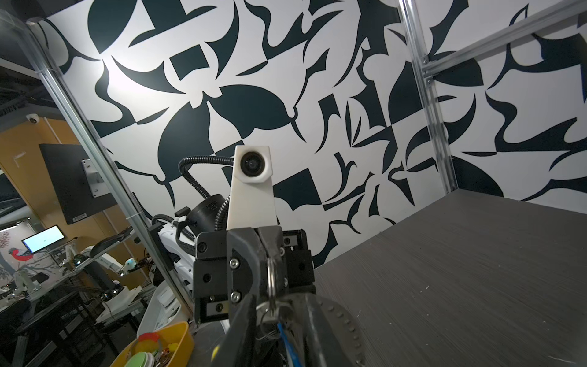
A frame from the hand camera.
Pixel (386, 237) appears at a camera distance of 668 mm.
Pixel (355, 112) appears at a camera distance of 698 mm.
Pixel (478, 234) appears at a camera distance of 526 mm.
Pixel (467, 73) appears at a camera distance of 585 mm.
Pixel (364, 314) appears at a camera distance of 471 mm.
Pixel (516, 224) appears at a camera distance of 505 mm.
